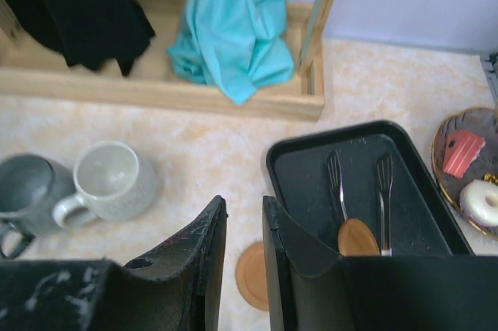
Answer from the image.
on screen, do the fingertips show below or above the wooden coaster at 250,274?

above

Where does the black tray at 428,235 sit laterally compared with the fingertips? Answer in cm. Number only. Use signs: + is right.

25.9

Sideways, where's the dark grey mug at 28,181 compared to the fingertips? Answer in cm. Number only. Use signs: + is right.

-28.7

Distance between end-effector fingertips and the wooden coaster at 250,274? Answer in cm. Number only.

29.9

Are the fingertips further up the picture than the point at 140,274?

yes

